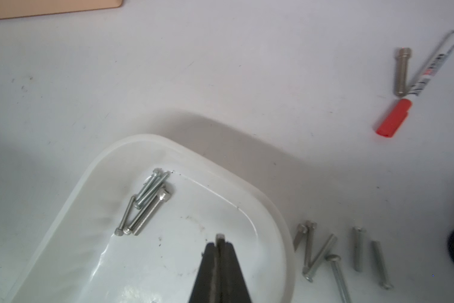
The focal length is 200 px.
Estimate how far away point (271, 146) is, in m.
0.206
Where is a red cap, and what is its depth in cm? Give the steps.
Location: (392, 122)
Edges: (382, 135), (408, 99)
Size in pixels = sqrt((408 - 382)^2 + (135 - 99)^2) = 44 px
Actual size ≈ 4.4 cm
Depth = focal length * actual size / size in pixels = 200 * 4.4 / 44 = 20.0 cm
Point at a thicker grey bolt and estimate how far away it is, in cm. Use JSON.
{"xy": [118, 232], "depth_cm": 19.6}
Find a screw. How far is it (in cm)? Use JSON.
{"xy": [376, 245], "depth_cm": 17.2}
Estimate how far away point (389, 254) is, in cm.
17.1
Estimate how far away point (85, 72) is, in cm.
25.8
